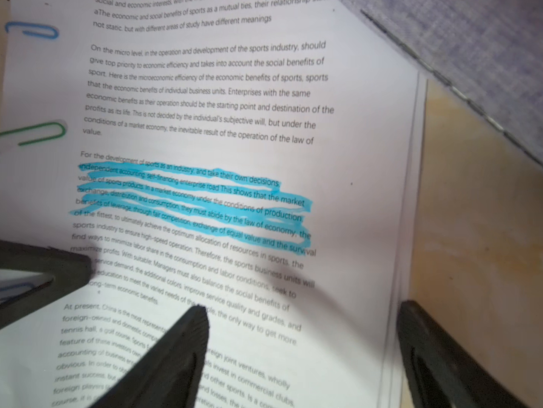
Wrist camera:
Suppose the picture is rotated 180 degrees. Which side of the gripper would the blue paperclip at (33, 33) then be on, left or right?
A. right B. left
A
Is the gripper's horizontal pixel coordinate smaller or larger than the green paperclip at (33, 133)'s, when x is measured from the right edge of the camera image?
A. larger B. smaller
B
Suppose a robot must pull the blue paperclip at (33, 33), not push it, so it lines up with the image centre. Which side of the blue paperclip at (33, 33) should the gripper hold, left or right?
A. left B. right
B
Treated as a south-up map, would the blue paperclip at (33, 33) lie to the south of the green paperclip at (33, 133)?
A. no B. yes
B
